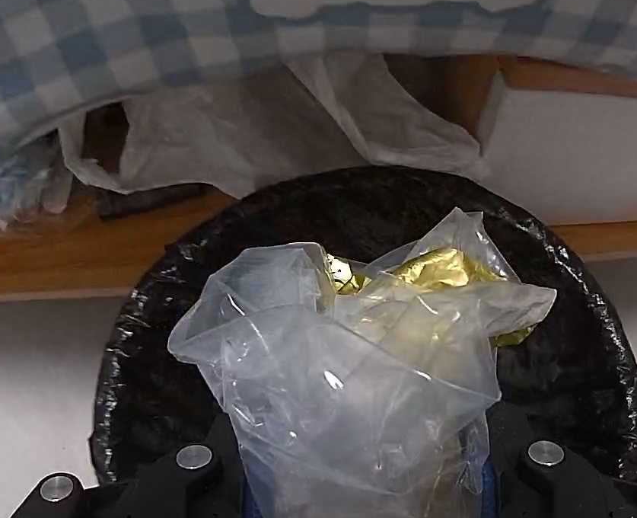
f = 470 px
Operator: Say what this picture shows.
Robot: A gripper holds a crumpled clear plastic bag and some shiny gold wrapping over a round bin lined with black plastic.
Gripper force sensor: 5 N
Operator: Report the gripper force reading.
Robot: The gripper force reading is 5 N.
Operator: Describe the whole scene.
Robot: A gripper at the bottom of the view has crumpled clear plastic and shiny gold material in front of it, above a round bin with a black liner. Behind the bin is a wooden surface with white plastic bags and a white box-like object on it. A blue and white checked cloth hangs across the top.
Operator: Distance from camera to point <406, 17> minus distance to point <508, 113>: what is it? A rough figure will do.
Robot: -9 cm
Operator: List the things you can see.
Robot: I can see a clear plastic bag, gold foil-like material, a black-lined bin, gripper parts, a blue and white checked cloth, white plastic bags and a wooden surface.
